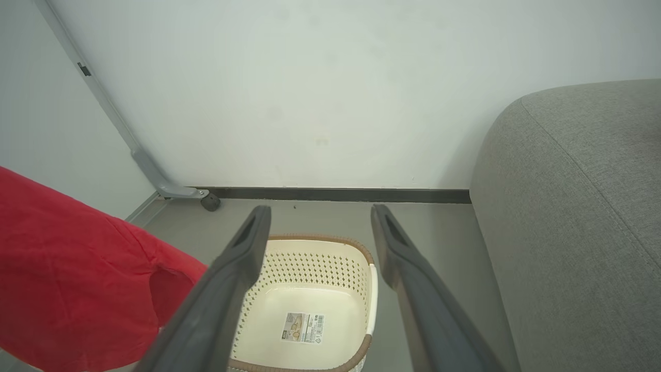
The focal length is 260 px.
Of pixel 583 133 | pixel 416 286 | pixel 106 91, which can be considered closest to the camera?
pixel 416 286

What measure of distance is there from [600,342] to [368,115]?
529 mm

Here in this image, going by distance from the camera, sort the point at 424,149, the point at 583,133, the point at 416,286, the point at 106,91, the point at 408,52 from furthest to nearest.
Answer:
1. the point at 106,91
2. the point at 424,149
3. the point at 408,52
4. the point at 583,133
5. the point at 416,286

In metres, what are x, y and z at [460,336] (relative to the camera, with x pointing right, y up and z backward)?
(0.030, -0.030, -0.058)

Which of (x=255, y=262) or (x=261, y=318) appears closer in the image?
(x=255, y=262)

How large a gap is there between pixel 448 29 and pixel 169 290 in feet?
2.005

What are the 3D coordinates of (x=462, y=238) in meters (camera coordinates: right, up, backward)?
(0.314, -0.076, -0.604)

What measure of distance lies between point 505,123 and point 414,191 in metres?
0.302

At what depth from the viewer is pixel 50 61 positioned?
597mm

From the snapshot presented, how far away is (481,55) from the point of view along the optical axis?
1.511 ft

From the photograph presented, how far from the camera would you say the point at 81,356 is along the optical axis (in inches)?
9.61

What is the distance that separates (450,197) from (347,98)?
371 millimetres

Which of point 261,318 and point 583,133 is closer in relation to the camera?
point 583,133

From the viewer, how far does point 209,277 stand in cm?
7.7

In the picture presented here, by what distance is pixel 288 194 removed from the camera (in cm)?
82.6

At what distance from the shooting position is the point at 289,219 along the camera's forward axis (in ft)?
2.533

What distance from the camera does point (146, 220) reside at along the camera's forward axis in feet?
2.877

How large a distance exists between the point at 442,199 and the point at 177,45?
29.94 inches

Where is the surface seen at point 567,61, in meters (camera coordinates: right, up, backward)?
(0.419, 0.255, -0.428)

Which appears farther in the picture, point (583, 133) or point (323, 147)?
point (323, 147)

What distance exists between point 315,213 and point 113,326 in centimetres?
55.0

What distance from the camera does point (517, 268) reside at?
335mm

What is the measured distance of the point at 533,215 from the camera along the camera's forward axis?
0.311 metres
